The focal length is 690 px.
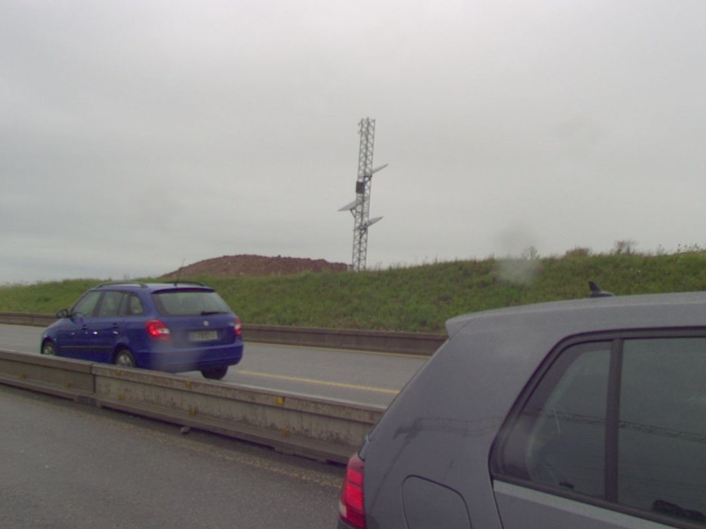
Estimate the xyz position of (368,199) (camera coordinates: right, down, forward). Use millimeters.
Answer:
(925, -4024, 43546)

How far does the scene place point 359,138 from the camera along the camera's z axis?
4391cm

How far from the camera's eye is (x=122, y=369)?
9.64m

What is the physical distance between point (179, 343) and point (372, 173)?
117 ft

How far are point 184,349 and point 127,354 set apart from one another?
4.76 ft

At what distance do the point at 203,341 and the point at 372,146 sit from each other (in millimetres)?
36466

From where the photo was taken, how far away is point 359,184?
43713 mm

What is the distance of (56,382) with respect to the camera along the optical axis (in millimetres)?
9401

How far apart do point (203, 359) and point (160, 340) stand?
930mm

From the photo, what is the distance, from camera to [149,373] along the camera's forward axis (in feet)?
30.3

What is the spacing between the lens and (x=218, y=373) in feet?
27.1

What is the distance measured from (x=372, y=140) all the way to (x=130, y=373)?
37.3m

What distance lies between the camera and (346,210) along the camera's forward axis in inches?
1728

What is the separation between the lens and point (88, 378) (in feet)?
29.1

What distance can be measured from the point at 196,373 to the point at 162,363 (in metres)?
1.49

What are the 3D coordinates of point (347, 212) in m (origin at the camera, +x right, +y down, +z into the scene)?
(-0.42, -3.24, 43.72)

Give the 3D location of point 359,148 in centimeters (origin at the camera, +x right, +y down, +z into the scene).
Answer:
(38, -717, 4387)

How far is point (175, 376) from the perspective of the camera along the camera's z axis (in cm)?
882
